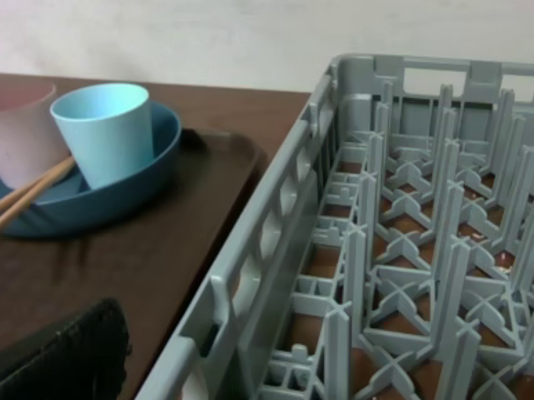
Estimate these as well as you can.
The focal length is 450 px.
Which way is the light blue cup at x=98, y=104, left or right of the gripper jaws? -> left
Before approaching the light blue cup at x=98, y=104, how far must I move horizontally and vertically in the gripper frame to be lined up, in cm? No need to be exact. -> left 21 cm / down 4 cm
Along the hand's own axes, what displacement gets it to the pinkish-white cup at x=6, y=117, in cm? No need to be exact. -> left 27 cm / down 4 cm / forward 27 cm
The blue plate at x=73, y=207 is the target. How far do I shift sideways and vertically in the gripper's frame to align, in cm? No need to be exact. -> left 20 cm / down 9 cm
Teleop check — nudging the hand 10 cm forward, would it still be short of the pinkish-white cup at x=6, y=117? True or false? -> true
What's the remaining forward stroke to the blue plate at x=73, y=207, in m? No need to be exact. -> 0.22 m
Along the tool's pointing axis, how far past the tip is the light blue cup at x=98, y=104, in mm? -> 315 mm
